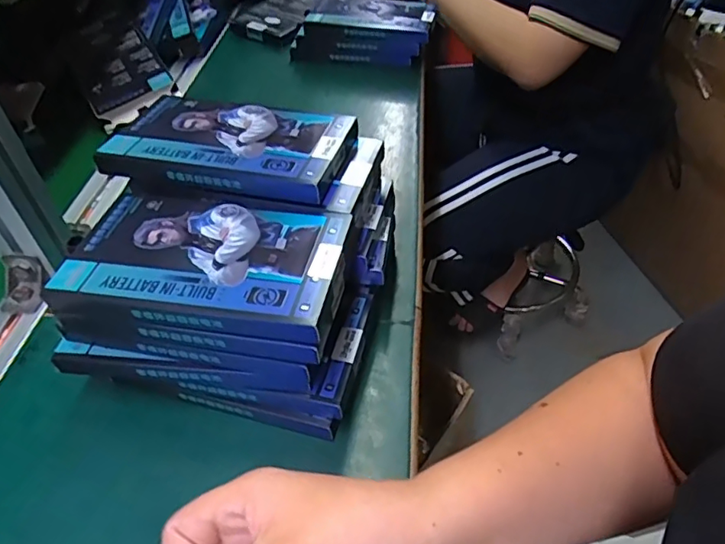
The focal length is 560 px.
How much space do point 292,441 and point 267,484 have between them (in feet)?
0.394

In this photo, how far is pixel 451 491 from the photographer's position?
0.816ft

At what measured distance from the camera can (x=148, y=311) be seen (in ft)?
1.061

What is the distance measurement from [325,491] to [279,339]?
10.0cm

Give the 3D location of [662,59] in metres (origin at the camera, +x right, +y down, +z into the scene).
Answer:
(0.529, -0.375, 0.956)

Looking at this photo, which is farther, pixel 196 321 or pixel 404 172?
pixel 404 172

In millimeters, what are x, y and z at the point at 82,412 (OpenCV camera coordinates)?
(-189, 95, 388)

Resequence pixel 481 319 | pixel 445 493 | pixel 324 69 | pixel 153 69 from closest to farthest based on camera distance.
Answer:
1. pixel 445 493
2. pixel 153 69
3. pixel 324 69
4. pixel 481 319

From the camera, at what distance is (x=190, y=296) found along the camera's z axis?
321 millimetres

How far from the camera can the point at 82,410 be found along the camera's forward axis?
1.276ft

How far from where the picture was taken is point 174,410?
1.263 feet

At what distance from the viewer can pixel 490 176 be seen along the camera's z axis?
0.893 meters

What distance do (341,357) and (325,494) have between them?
13.8 centimetres

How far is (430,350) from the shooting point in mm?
1230

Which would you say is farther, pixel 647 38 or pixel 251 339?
pixel 647 38

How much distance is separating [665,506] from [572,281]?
105.1cm

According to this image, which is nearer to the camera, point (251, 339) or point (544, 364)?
point (251, 339)

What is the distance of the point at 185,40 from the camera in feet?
2.536

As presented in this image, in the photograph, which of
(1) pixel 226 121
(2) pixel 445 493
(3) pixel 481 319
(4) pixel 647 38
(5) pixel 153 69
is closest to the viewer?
(2) pixel 445 493

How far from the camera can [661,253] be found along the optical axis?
1.178 metres

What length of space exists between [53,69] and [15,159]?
0.355 m

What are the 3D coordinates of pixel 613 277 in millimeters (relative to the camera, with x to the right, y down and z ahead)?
(575, 13, 1246)

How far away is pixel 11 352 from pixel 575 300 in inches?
45.34
